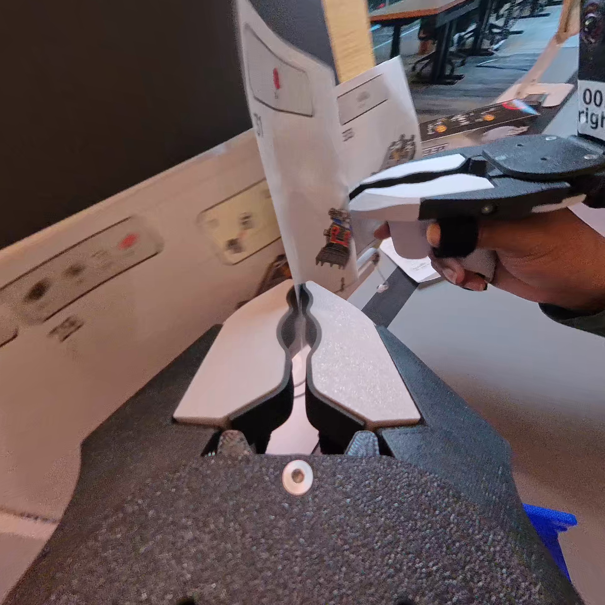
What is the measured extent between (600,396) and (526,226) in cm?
26.2

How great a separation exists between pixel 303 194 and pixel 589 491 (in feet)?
1.19

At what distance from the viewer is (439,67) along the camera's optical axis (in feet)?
10.37

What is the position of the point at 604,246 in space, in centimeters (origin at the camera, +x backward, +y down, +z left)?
(-16.6, -3.7, -19.7)

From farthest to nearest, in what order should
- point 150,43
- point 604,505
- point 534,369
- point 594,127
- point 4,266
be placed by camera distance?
1. point 534,369
2. point 604,505
3. point 594,127
4. point 150,43
5. point 4,266

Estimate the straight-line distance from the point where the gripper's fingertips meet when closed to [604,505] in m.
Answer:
0.34

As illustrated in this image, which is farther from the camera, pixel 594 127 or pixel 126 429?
pixel 594 127

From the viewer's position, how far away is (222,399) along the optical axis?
0.221 feet

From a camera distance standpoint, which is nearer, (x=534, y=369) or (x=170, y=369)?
(x=170, y=369)

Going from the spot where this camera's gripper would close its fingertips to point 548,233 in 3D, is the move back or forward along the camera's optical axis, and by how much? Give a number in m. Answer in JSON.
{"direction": "forward", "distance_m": 0.020}

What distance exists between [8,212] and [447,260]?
251mm

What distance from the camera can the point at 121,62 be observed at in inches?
4.08

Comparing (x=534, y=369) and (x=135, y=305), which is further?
(x=534, y=369)

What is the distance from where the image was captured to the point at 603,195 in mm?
154

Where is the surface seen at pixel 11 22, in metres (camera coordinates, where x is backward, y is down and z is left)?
(-0.085, -0.093, 0.097)

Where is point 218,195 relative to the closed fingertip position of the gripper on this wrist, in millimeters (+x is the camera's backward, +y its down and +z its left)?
(17, -44, 41)

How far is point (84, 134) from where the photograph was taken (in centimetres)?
10.1

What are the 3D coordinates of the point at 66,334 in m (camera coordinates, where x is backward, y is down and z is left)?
(-0.101, 0.013, 0.094)

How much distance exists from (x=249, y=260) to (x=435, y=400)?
0.11m

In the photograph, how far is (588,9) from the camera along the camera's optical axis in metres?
0.12

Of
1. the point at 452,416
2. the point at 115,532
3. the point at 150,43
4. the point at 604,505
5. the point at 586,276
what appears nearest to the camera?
the point at 115,532

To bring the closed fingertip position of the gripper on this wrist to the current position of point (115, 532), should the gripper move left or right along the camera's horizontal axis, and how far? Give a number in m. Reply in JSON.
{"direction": "left", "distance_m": 0.029}

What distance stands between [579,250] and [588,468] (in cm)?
22.7

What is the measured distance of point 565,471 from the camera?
0.24 meters

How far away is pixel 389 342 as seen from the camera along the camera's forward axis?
0.289ft

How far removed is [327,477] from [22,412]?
5.11 inches

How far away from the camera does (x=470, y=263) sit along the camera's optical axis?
20.5cm
